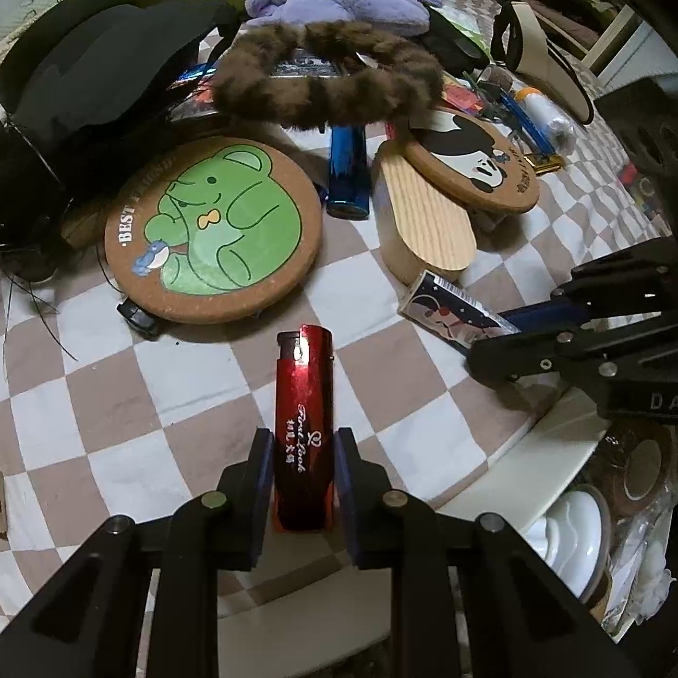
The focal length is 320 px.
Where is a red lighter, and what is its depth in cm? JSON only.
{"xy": [304, 423], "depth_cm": 11.3}
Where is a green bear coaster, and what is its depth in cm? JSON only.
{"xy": [213, 235], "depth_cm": 12.1}
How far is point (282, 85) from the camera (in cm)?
10.9
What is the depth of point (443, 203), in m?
0.134
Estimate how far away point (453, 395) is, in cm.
13.1
